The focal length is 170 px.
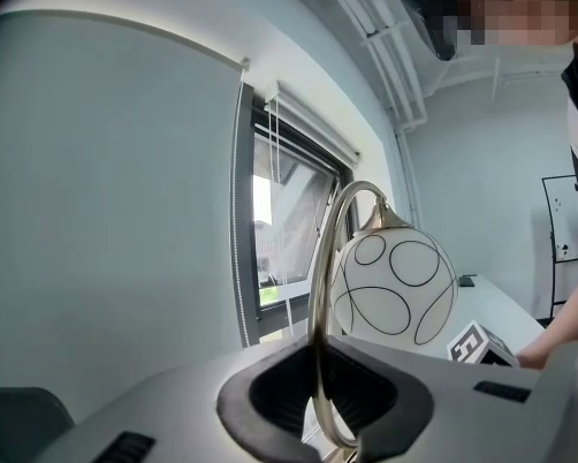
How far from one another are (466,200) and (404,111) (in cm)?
124.1

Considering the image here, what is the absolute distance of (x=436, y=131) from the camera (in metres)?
1.521

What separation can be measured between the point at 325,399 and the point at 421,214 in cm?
220.0

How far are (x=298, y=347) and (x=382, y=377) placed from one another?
4.5 cm

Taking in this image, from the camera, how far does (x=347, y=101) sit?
638mm

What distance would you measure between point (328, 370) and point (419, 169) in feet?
7.766

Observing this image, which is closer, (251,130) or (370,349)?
(370,349)

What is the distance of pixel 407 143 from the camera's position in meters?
1.783

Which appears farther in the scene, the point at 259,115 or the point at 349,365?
the point at 259,115

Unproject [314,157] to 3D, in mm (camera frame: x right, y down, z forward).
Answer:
(123, -379, 853)

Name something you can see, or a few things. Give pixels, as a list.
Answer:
- round glass shade (392, 285)

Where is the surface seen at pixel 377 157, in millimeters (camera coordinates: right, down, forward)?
(517, -465, 941)

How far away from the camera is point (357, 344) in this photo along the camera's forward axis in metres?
0.077

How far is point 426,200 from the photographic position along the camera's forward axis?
1.644 meters

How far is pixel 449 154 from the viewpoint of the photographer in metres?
1.436

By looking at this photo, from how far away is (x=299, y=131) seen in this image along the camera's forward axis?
694 millimetres

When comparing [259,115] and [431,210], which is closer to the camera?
[259,115]

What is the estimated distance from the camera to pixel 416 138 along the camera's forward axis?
1.705 meters
